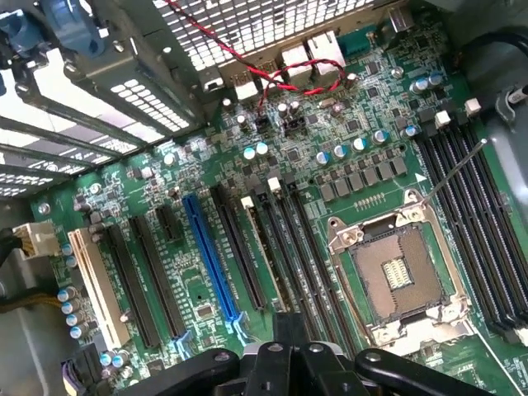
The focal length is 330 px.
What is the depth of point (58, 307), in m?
0.232
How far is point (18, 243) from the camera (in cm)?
19.3
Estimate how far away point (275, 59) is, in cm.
21.0
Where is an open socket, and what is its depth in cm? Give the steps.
Pixel: (404, 275)
Edge pixels: (378, 217), (422, 343)
Apparent span = √((422 - 378)² + (343 - 217)²) = 133 px
True span ≈ 8.7 cm
Depth = focal length × true span / apparent span = 330 × 8.7 / 133 = 21.6 cm
